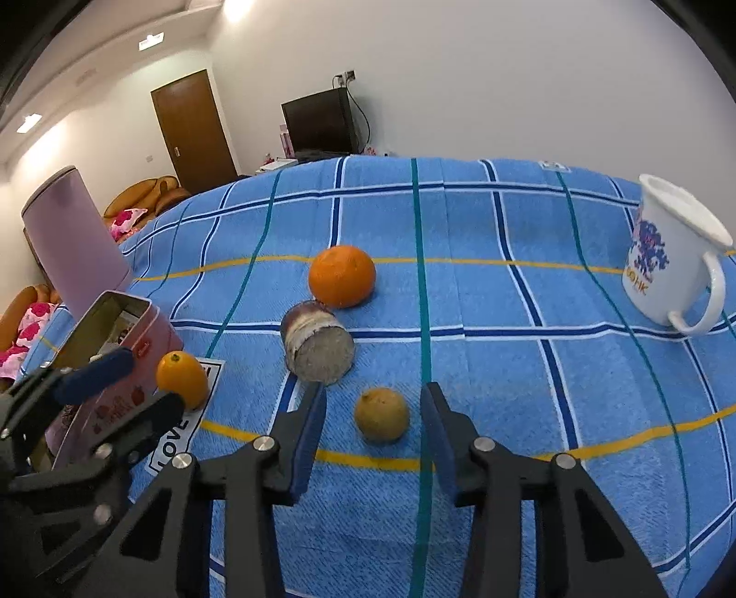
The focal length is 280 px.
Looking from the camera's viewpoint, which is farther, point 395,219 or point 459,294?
point 395,219

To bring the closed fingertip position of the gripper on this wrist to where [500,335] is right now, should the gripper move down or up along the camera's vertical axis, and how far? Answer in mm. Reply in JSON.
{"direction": "up", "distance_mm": 25}

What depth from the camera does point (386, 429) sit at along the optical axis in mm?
117

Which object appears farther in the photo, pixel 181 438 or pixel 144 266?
pixel 144 266

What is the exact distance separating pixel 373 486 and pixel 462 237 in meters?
0.204

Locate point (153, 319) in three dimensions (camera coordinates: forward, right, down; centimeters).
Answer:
(16.7, -16.4, 0.2)

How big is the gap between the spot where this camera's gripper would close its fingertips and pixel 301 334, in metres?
0.048

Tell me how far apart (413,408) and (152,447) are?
12.5 centimetres

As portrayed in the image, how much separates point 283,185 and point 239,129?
3.720 metres

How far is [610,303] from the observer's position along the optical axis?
0.159m

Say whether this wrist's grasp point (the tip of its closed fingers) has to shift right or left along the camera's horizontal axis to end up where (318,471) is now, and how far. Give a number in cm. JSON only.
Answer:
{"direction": "left", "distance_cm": 2.6}

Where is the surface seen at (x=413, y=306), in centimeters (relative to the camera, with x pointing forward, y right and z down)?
(18.9, 2.8, -0.7)

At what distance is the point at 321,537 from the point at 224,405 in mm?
99

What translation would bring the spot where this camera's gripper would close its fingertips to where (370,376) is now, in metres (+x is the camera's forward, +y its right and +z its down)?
(0.026, -0.002, -0.003)

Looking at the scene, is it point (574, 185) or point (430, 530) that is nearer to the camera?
point (430, 530)

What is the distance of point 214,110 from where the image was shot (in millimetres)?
2791

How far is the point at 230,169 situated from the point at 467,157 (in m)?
3.813

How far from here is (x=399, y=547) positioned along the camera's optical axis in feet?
0.291

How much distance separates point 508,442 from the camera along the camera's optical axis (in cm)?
11.4

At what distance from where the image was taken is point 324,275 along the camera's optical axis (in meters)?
0.186

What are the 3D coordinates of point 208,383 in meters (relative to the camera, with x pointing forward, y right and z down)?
(0.165, -0.111, 0.045)

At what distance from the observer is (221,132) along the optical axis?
3065 mm

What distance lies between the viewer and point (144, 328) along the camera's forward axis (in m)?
0.158

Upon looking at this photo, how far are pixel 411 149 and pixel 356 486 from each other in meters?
1.568

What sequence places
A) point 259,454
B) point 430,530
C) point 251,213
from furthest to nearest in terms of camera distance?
point 251,213 > point 430,530 > point 259,454

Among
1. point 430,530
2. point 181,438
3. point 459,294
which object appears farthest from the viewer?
point 459,294

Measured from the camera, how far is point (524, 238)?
0.217 m
